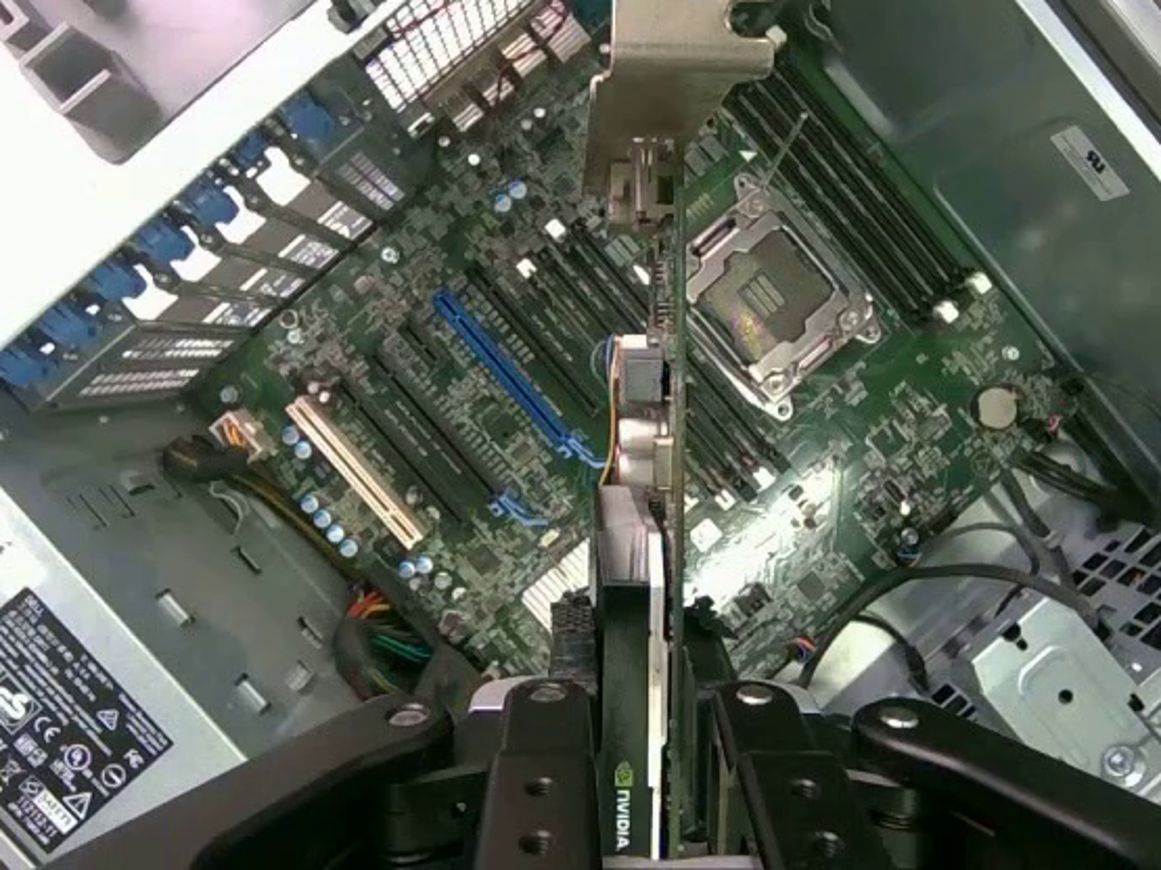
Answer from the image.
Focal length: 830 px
The width across the CPU socket works out to 77 millimetres.
